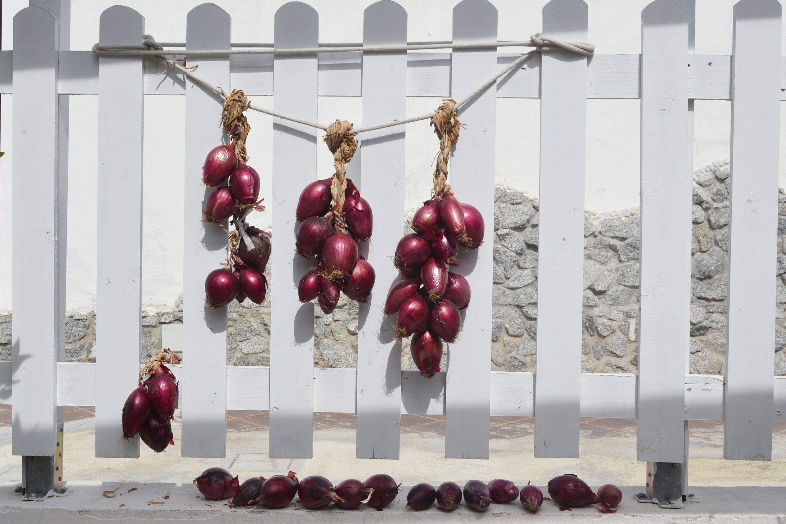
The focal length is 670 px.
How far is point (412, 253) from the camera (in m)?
1.673
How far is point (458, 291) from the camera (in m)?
1.699
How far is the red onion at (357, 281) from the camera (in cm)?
170.4
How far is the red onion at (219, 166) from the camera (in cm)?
173.1
